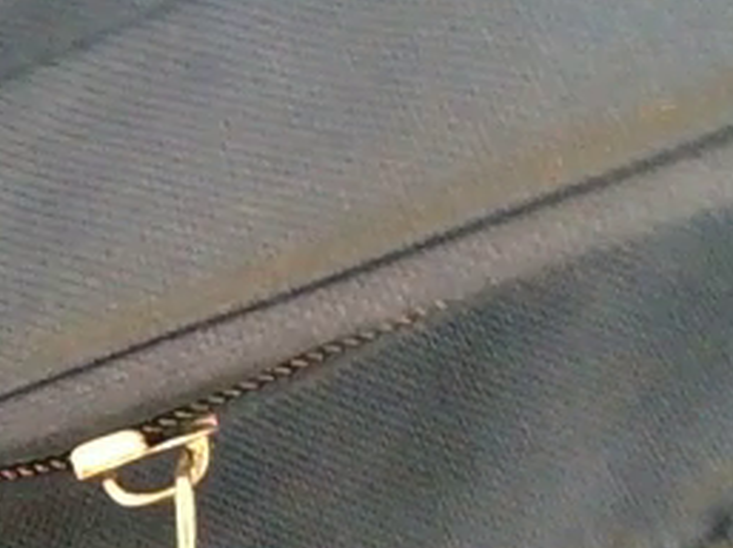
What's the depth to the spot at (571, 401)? 12.8 centimetres
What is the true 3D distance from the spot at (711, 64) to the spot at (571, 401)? 4.0 centimetres
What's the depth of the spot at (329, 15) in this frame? 9.9 centimetres
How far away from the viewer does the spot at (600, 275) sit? 12.5 centimetres
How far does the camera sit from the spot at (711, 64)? 10.6 centimetres
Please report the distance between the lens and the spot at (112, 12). 9.6 centimetres
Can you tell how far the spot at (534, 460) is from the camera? 12.8 centimetres
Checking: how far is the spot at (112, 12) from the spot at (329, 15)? 1.9 centimetres
